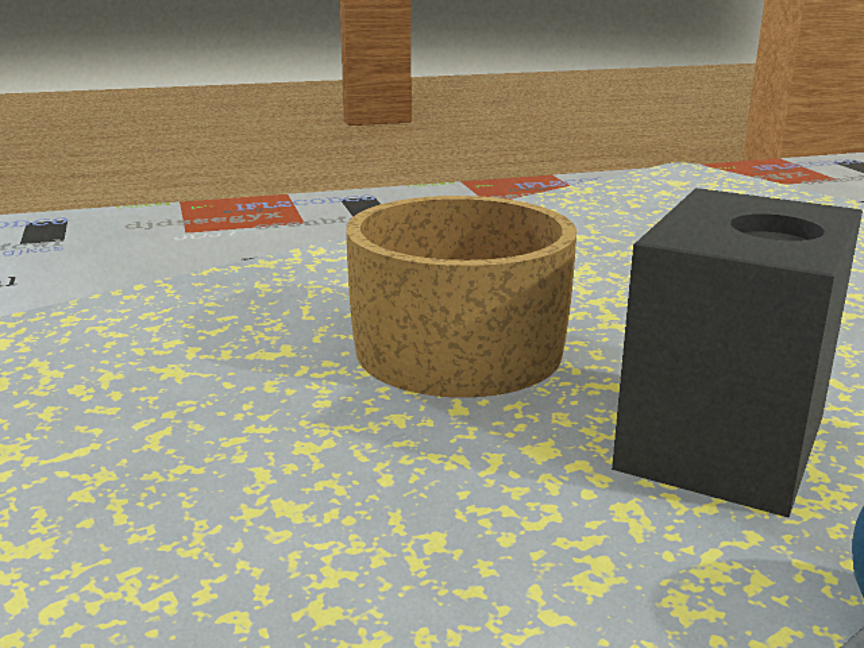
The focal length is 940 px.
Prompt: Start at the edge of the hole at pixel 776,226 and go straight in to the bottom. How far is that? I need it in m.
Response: 0.005m

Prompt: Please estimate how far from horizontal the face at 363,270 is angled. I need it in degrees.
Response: 90 deg

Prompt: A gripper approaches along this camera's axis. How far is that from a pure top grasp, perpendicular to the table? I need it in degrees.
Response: 67 deg

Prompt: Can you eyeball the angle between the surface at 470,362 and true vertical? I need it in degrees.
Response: 4 deg

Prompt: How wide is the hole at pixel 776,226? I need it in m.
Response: 0.023m

